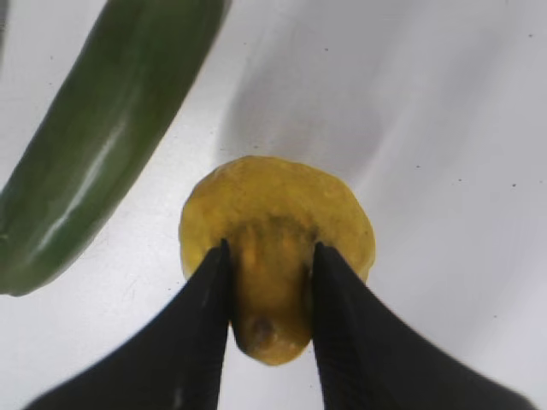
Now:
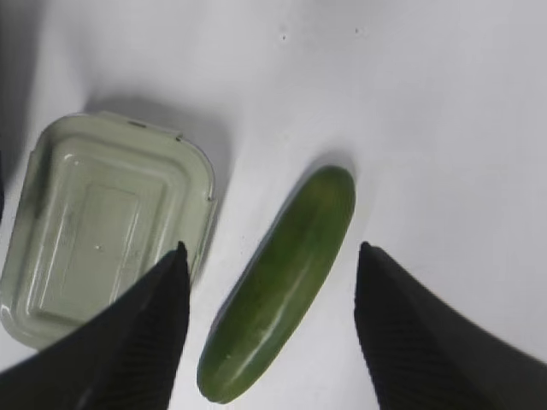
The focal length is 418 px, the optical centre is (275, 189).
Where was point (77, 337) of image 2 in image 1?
on the gripper
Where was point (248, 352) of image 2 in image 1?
[34, 232]
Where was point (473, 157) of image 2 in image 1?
out of view
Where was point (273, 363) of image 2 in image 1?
[109, 248]
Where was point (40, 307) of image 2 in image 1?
out of view
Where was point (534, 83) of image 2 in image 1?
out of view
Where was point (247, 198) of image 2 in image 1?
out of view
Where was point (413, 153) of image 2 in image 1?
out of view
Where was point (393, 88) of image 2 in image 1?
out of view
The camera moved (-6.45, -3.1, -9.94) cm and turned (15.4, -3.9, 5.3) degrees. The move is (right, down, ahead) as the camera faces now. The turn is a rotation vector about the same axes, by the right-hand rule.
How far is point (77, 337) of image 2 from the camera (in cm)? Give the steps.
In image 1: it moves with the camera, so can't triangulate
Estimated depth ≈ 7.5 cm
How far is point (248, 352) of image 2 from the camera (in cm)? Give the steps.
In image 1: (34, 232)
Lens distortion: small
With the camera's turn undone = (34, 232) rotated by (-15.4, 3.9, -5.3) degrees = (65, 370)
Shift in x = 65 − 248 = -183 px
Pixels from centre = 65 − 275 = -210 px
Depth = (focal length × move right − pixels from centre × move ahead) ÷ shift = (418 × (-6.45) − (-210) × (-9.94)) ÷ (-183) = (-2696.1 − 2087.4) ÷ (-183) = -4783.5 ÷ (-183) = 26.1 cm
